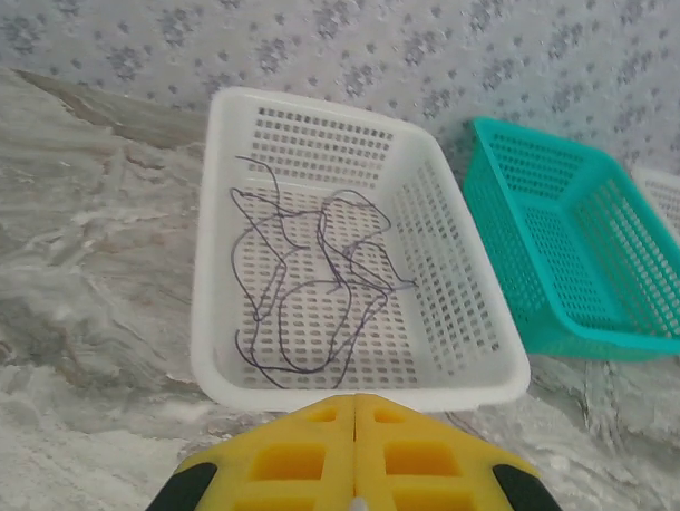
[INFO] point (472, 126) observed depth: 63.7 cm.
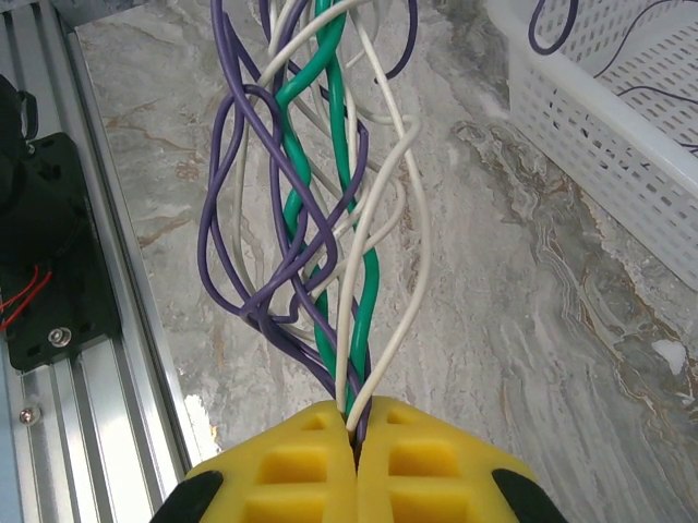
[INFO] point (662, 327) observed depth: 27.3 cm.
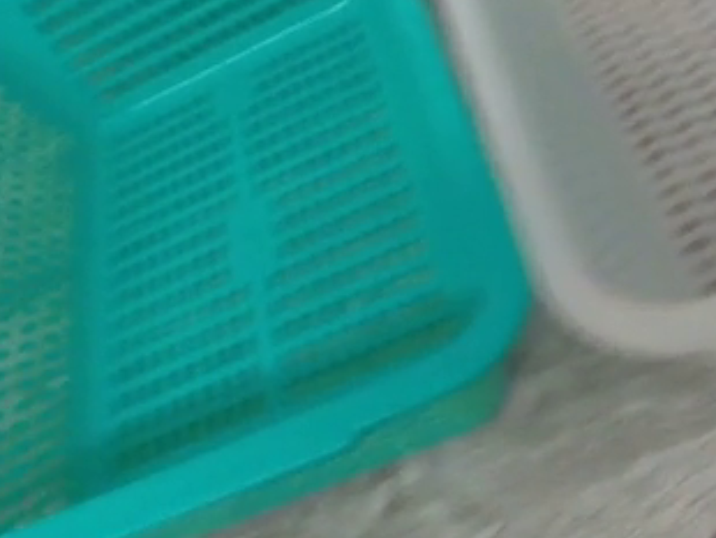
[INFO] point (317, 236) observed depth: 44.0 cm.
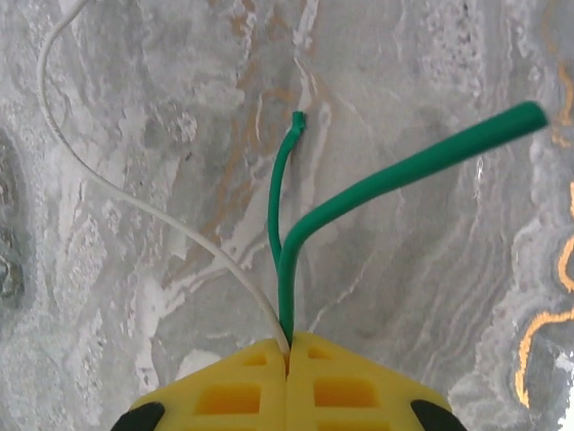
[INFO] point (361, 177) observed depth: 11.3 cm.
